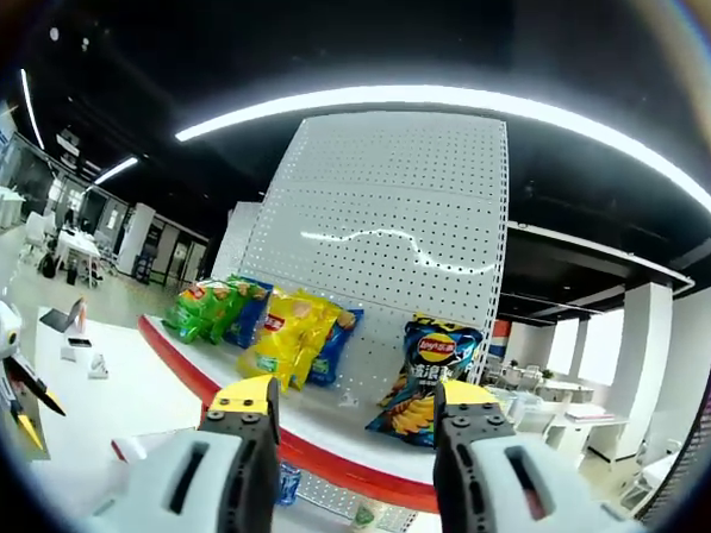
Can you measure the point at (303, 223) to the red shelf located at (324, 455)?
Answer:
Approximately 1.9 ft.
I'd like to know the distance between the point at (234, 168) and the point at (391, 315).
Answer:
Approximately 10.8 ft.
Straight-line distance, the point at (516, 243) to the point at (176, 162)?
Answer:
Approximately 16.2 ft.
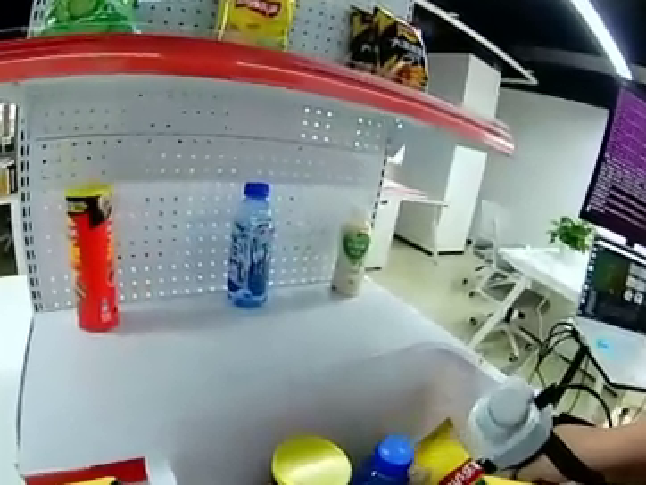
Can you measure the green-capped bottle located at (354, 255) to the red chip tube located at (91, 257)?
Answer:
Approximately 1.5 ft.
I'd like to know the distance between the point at (427, 9) and the red-edged top shelf located at (232, 65).
Answer:
Approximately 11.9 ft.
Straight-line distance, the point at (275, 52) to the point at (445, 293)?
Answer:
Approximately 11.2 ft.
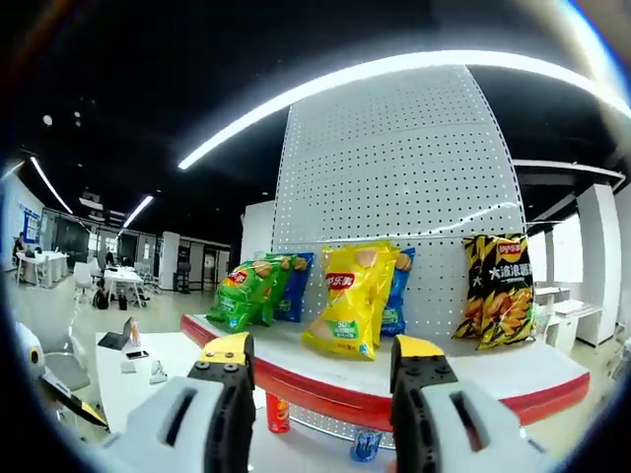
Can you measure the black-and-yellow crisp bag located at (498, 289) to the point at (267, 168)?
Answer:
Approximately 9.9 ft.
I'd like to know the distance between the point at (385, 362) and the yellow crisp bag located at (350, 296).
Answer:
Approximately 0.4 ft.
Straight-line distance, the point at (344, 265) to the white pegboard counter located at (394, 168)?
Answer:
Approximately 1.0 ft.
